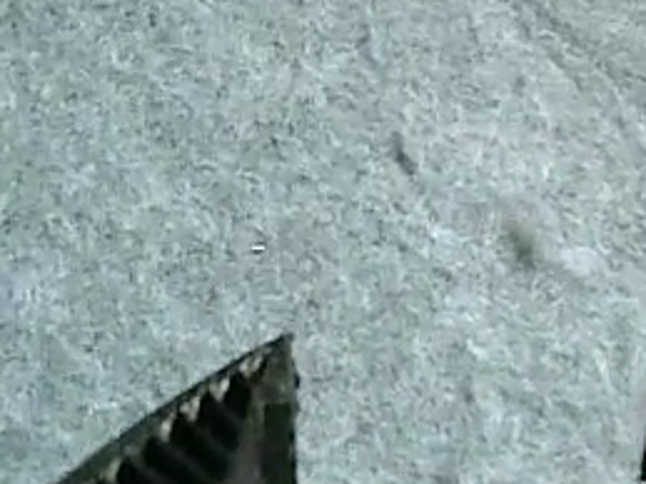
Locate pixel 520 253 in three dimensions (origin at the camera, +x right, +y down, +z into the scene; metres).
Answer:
(0.038, 0.002, 0.216)

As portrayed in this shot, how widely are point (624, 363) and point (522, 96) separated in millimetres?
57

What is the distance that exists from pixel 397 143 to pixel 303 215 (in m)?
0.025

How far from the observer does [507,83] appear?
0.750 feet

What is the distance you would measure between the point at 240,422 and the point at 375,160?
0.355 ft

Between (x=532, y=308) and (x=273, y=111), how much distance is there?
63 mm

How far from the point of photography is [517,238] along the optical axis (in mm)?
217

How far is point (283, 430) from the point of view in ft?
0.403

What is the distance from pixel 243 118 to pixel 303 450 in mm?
65

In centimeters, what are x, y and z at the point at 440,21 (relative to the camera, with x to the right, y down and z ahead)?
(2.4, -4.6, 23.1)

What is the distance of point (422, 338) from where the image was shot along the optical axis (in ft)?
0.684

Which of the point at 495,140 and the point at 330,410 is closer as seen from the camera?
the point at 330,410

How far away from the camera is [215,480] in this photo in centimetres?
11.1

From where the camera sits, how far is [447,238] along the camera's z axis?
0.708 feet

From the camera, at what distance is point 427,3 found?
0.763 ft

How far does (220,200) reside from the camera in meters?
0.213

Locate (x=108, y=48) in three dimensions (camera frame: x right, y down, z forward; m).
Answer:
(-0.042, -0.038, 0.221)

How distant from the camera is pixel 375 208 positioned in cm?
21.6

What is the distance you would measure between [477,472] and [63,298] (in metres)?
0.080
